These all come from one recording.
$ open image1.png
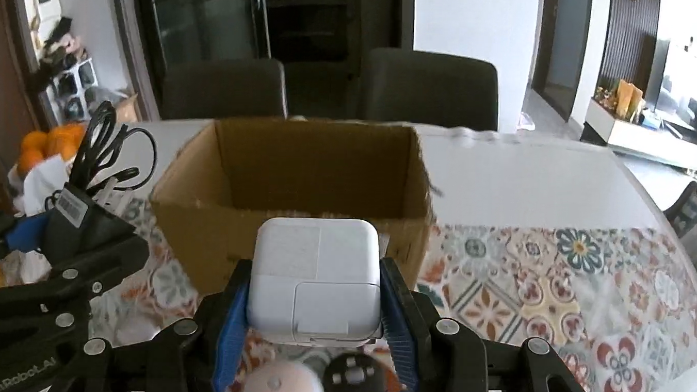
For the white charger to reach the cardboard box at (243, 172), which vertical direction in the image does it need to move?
Up.
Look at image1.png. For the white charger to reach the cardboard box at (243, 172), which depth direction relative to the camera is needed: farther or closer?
Farther.
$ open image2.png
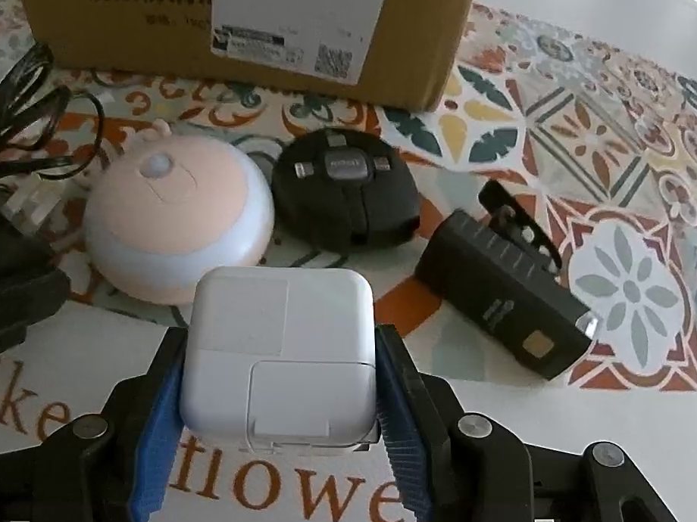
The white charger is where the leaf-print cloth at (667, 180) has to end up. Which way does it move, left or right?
Left.
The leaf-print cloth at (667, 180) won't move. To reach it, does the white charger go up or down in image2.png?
Up.
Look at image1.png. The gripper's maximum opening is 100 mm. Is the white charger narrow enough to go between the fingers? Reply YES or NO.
YES.
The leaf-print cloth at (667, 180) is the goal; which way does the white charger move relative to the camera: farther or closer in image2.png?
Farther.
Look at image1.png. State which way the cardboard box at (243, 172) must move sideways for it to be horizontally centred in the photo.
Right.
